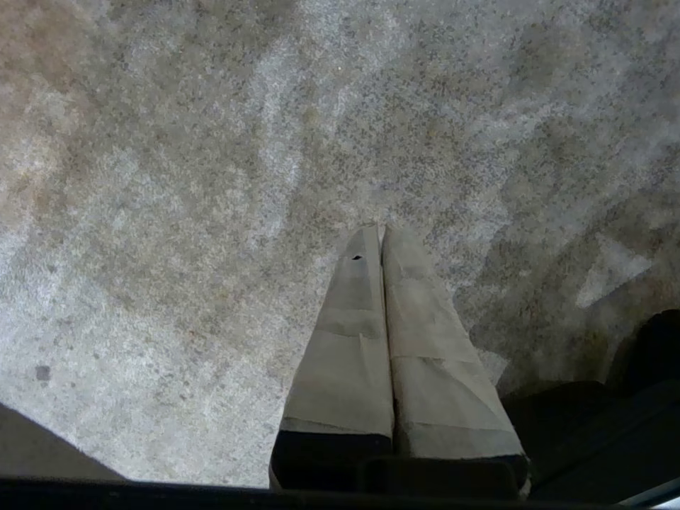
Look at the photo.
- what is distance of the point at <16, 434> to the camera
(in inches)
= 22.6
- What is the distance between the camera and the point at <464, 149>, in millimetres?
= 449
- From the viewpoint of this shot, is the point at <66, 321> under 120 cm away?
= Yep
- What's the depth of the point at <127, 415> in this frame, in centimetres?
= 55.7
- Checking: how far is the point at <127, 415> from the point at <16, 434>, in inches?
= 6.1
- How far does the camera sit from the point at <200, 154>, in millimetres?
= 460
